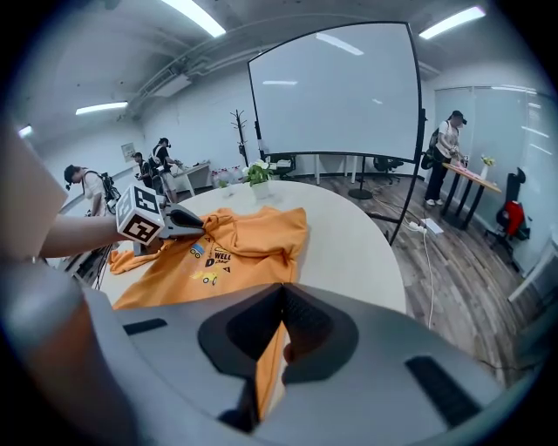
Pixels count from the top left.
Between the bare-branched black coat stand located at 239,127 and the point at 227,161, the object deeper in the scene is the point at 227,161.
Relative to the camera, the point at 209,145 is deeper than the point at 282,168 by 0.49 meters.
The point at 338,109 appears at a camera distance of 0.64 meters.
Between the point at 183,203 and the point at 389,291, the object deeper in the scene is the point at 183,203.
